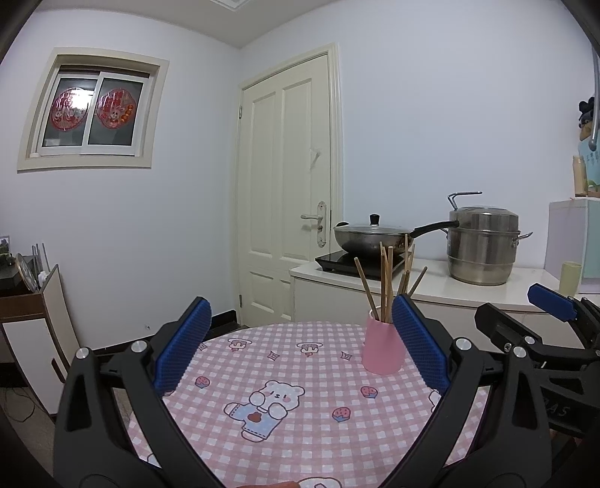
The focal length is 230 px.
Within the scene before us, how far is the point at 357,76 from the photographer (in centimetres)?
109.0

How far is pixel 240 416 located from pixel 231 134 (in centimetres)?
192.1

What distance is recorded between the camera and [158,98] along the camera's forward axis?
48.27 inches

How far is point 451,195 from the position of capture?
0.70 metres

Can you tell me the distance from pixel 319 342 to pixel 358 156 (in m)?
0.97

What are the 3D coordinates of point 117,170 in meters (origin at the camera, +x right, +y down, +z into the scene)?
(-1.177, -0.386, 1.095)

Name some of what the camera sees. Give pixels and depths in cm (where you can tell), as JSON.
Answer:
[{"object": "cup", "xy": [381, 351], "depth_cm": 33.9}, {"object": "low cabinet", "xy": [33, 318]}]

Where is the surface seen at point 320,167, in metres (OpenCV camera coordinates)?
(0.106, -0.368, 1.292)

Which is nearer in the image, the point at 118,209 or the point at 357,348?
the point at 357,348

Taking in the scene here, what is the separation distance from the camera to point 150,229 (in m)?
1.31

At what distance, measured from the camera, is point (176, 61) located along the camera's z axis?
1259 mm

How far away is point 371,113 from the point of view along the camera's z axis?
107.5 cm

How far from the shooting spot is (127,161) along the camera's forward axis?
1145 millimetres

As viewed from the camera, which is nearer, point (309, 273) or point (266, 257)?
point (309, 273)

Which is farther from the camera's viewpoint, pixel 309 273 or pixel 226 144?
pixel 226 144

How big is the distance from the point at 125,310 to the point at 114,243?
0.46 metres

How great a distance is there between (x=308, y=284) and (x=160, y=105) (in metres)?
1.57

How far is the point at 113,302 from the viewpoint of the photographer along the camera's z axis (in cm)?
108.3
